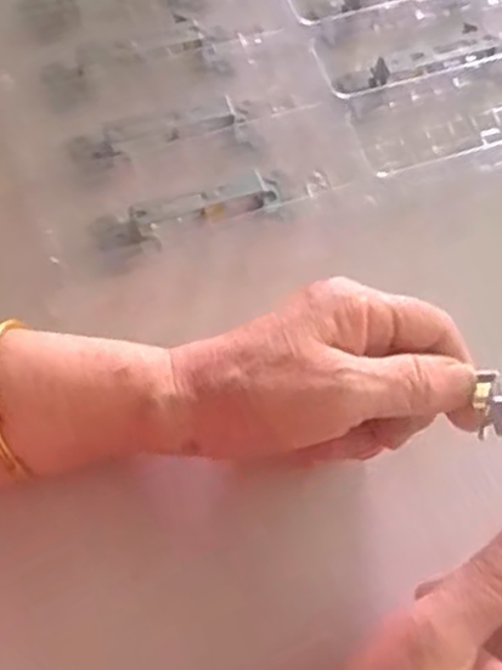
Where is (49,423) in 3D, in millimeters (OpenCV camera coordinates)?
(-83, 36, 361)

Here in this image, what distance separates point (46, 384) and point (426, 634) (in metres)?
0.17

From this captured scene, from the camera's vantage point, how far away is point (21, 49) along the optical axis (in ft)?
1.62

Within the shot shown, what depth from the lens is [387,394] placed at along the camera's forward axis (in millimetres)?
341

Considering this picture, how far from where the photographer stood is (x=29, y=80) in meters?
0.49

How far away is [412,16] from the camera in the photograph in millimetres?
510

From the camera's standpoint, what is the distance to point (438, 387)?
1.154ft

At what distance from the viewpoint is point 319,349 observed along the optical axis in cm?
34.1

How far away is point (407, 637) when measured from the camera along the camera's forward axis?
12.43 inches

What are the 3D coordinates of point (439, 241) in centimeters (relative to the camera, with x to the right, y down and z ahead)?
(10.0, -5.0, 45.9)

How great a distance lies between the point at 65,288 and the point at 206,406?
139mm

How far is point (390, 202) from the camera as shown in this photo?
46.0cm

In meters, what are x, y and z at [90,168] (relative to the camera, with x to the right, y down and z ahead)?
(-0.086, -0.090, 0.464)

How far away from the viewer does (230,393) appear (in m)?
0.34

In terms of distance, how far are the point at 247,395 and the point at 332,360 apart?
0.04m
